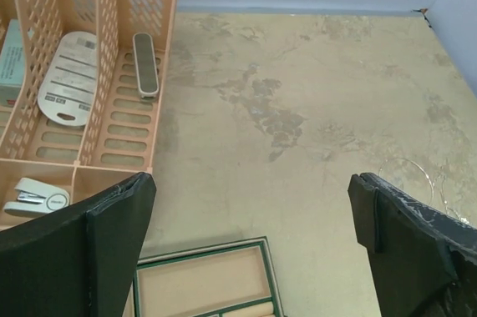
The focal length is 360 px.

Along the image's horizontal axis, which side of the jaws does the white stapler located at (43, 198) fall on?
left
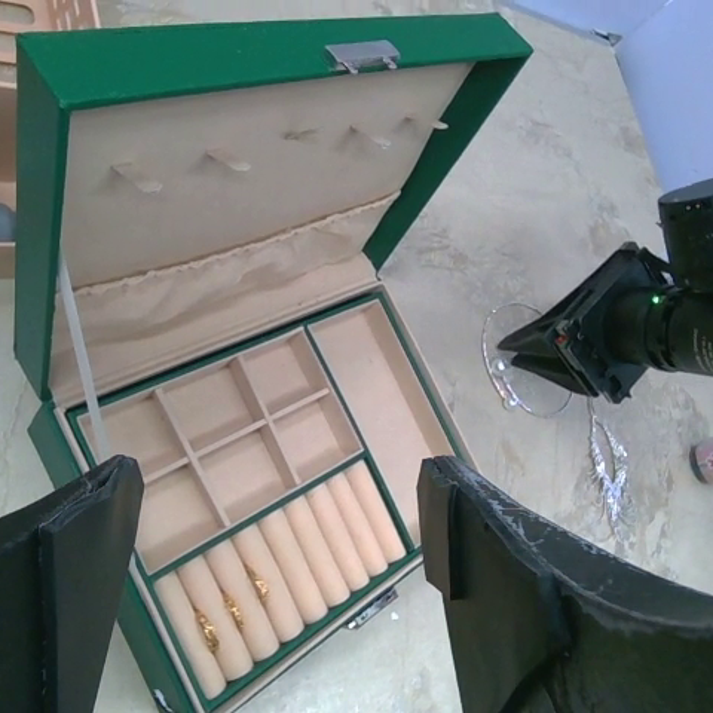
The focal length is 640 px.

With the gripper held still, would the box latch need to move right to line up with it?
no
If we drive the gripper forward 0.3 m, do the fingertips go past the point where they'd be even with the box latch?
yes
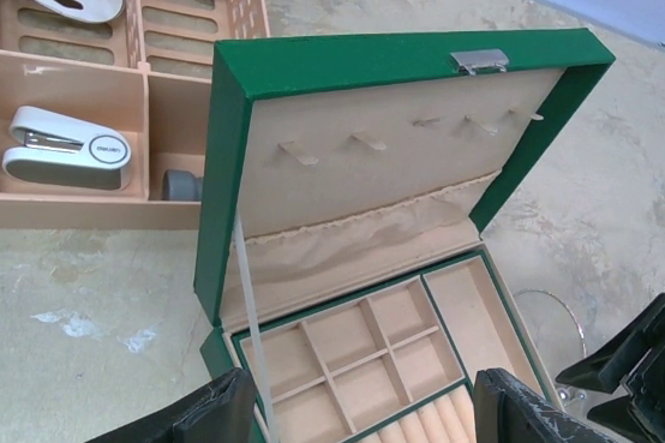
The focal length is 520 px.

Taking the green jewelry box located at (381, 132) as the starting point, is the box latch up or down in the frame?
up
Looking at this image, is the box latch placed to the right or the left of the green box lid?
right
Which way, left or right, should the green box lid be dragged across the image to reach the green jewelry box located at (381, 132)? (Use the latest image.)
right
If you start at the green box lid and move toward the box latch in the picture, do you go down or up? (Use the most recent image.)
up
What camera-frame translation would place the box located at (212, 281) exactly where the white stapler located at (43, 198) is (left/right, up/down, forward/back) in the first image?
0.178 m to the left / 0.109 m up / 0.041 m back
